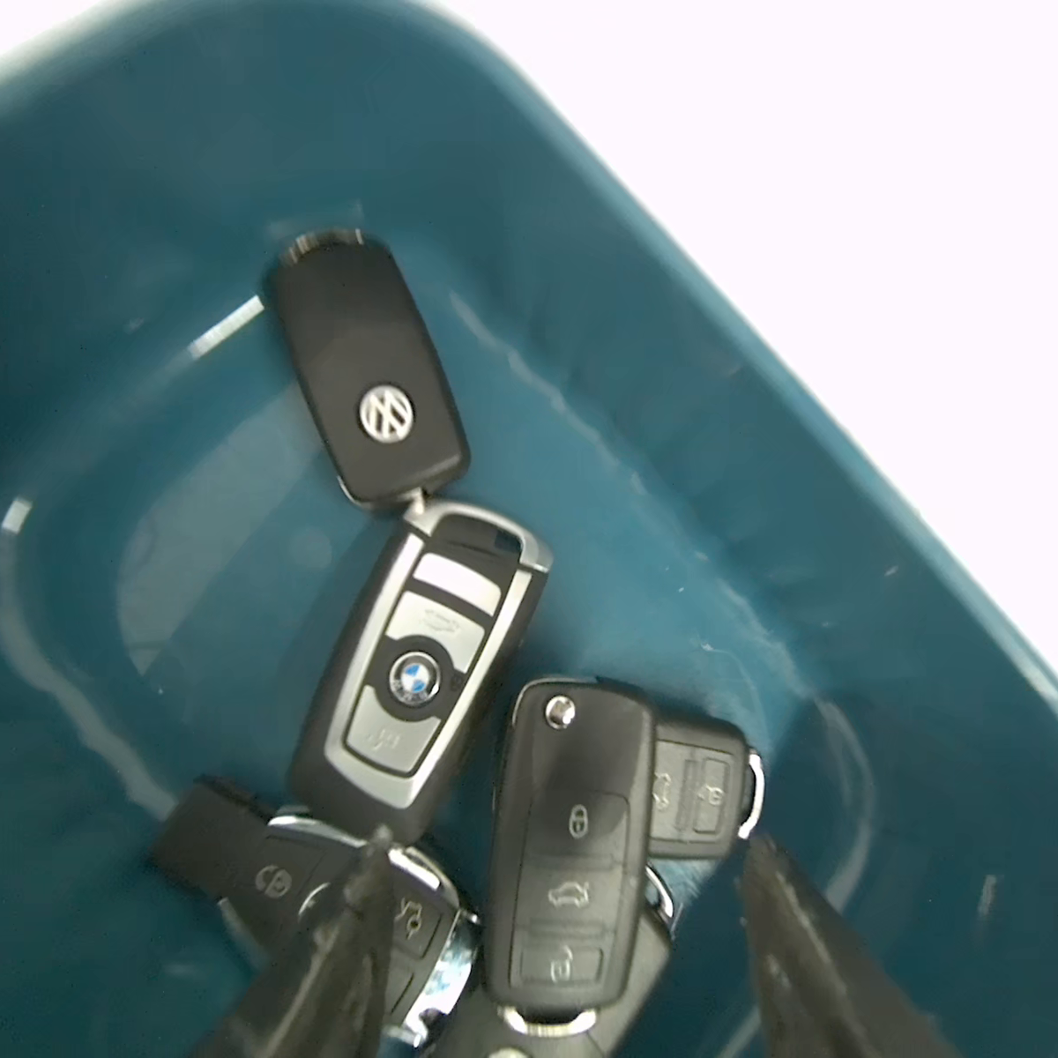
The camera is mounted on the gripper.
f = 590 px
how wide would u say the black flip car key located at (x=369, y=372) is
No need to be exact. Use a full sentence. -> The physical width of the black flip car key located at (x=369, y=372) comes out to 3 cm.
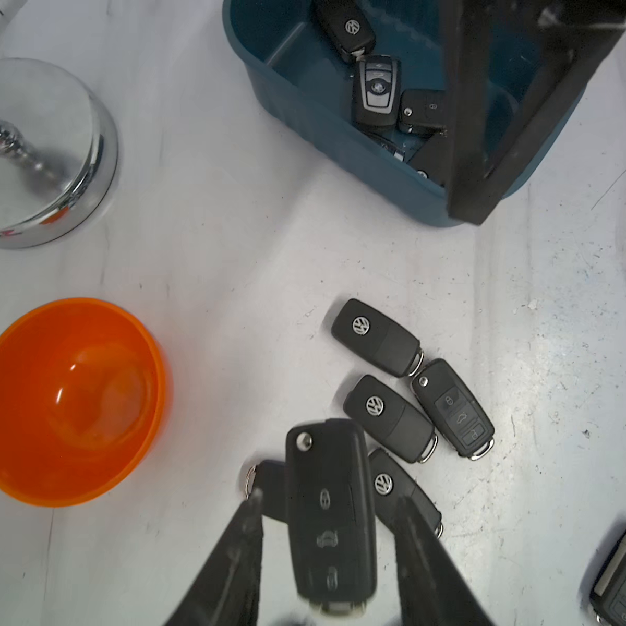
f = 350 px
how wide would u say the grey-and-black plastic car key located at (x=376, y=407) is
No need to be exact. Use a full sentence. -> The physical width of the grey-and-black plastic car key located at (x=376, y=407) comes out to 3 cm.
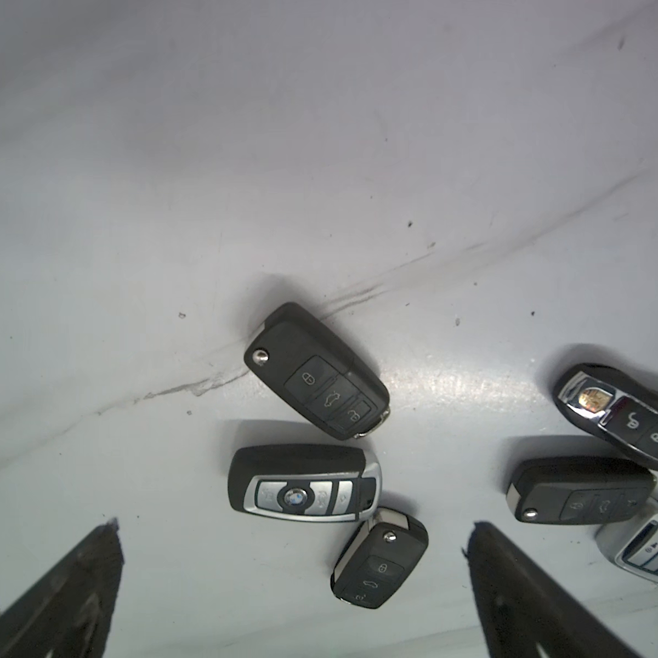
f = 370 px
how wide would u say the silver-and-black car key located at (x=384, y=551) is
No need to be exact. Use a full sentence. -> The physical width of the silver-and-black car key located at (x=384, y=551) comes out to 4 cm.
